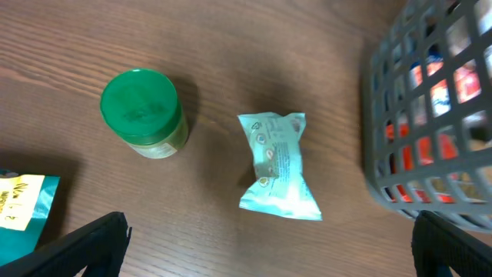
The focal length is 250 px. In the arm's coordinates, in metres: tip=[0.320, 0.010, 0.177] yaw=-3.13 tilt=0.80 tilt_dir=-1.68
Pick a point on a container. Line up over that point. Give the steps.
Container: at (427, 72)
Going straight down, the gripper lands at: (225, 227)
Error right in the picture ~ 0.150 m
Error up in the picture ~ 0.116 m
Picture right, in the arm's axes = (cos(yaw), sin(yaw)) = (cos(-3.13), sin(-3.13)) = (-1.000, -0.012)
Picture up, in the arm's axes = (-sin(yaw), cos(yaw)) = (0.012, -1.000)
Move = error right * picture right + error up * picture up = 0.150 * (-1.000, -0.012) + 0.116 * (0.012, -1.000) = (-0.149, -0.118) m
Target = tip + move = (0.320, 0.010) + (-0.149, -0.118) = (0.171, -0.108) m
Distance to move = sqrt((-0.149)**2 + (-0.118)**2) = 0.190 m
Lined up before moving (within 0.02 m)? 0.190 >= 0.02, so no
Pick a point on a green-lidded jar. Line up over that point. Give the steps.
Green-lidded jar: at (141, 105)
Going straight down, the gripper lands at: (225, 227)
Error right in the picture ~ -0.081 m
Error up in the picture ~ 0.100 m
Picture right, in the arm's axes = (cos(yaw), sin(yaw)) = (cos(-3.13), sin(-3.13)) = (-1.000, -0.012)
Picture up, in the arm's axes = (-sin(yaw), cos(yaw)) = (0.012, -1.000)
Move = error right * picture right + error up * picture up = -0.081 * (-1.000, -0.012) + 0.100 * (0.012, -1.000) = (0.082, -0.099) m
Target = tip + move = (0.320, 0.010) + (0.082, -0.099) = (0.402, -0.089) m
Distance to move = sqrt(0.082**2 + (-0.099)**2) = 0.129 m
Lined up before moving (within 0.02 m)? 0.129 >= 0.02, so no
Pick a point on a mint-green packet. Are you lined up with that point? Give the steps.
Mint-green packet: at (18, 241)
Going straight down, the gripper lands at: (225, 227)
Error right in the picture ~ -0.179 m
Error up in the picture ~ -0.013 m
Picture right, in the arm's axes = (cos(yaw), sin(yaw)) = (cos(-3.13), sin(-3.13)) = (-1.000, -0.012)
Picture up, in the arm's axes = (-sin(yaw), cos(yaw)) = (0.012, -1.000)
Move = error right * picture right + error up * picture up = -0.179 * (-1.000, -0.012) + (-0.013) * (0.012, -1.000) = (0.179, 0.015) m
Target = tip + move = (0.320, 0.010) + (0.179, 0.015) = (0.499, 0.025) m
Distance to move = sqrt(0.179**2 + 0.015**2) = 0.180 m
Lined up (within 0.02 m)? 0.180 >= 0.02, so no
